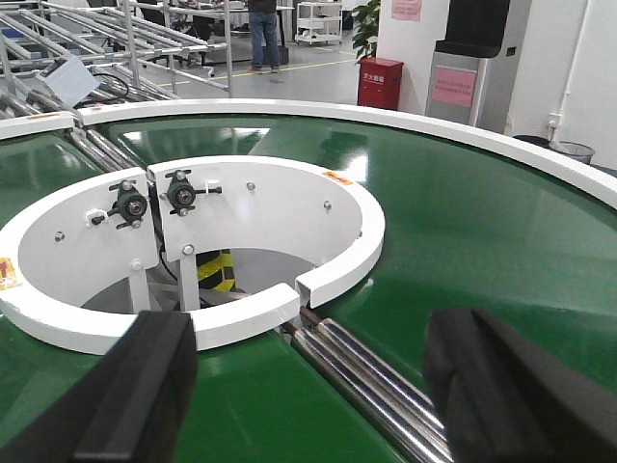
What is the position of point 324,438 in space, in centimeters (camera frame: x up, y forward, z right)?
(-22.7, 48.1, 1.8)

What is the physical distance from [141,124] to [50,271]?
693mm

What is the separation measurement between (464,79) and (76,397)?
3070 mm

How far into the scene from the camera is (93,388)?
0.287 ft

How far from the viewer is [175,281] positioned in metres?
1.164

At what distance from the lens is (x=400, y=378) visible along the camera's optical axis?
556 mm

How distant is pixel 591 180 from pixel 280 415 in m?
0.865

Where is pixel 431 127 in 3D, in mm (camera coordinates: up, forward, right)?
(247, 1375, 358)

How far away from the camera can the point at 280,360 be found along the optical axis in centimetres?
57.6

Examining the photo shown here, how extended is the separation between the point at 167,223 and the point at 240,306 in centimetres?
51.5

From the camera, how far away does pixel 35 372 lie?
0.548m

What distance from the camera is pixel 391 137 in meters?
1.349

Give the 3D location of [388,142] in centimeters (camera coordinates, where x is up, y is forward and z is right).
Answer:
(19.7, 131.5, 22.4)

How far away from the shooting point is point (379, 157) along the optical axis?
1210 millimetres

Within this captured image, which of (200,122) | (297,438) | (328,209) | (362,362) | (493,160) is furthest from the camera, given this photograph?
(200,122)

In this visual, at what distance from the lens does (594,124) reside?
2837 mm

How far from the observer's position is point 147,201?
0.995 metres

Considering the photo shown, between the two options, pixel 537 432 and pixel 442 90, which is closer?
pixel 537 432

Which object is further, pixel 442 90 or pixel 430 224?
pixel 442 90

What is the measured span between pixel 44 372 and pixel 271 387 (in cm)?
25.9

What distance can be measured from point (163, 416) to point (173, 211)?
1.002 metres

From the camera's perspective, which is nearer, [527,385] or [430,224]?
[527,385]

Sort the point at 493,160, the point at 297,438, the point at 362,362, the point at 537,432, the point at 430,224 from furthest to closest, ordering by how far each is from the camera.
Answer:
the point at 493,160
the point at 430,224
the point at 362,362
the point at 297,438
the point at 537,432
